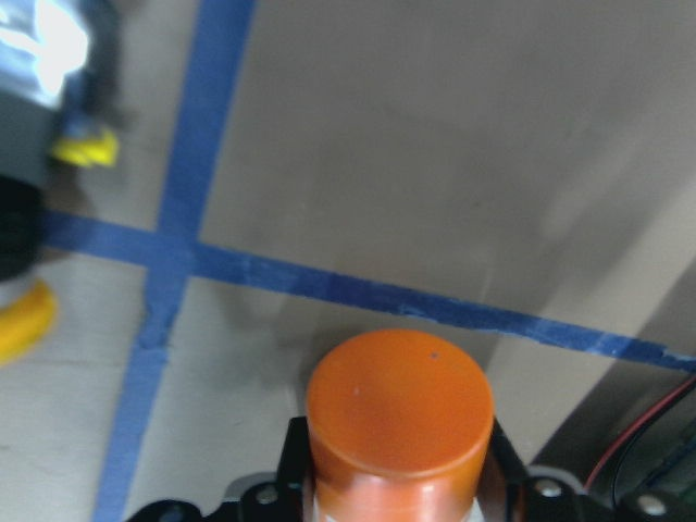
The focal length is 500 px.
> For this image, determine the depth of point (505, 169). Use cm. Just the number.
13.1
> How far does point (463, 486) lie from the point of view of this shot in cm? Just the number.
12.5
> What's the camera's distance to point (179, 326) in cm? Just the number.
13.7
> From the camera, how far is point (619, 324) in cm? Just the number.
17.4
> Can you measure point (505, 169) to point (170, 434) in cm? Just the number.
12.8
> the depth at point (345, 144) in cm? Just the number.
11.8
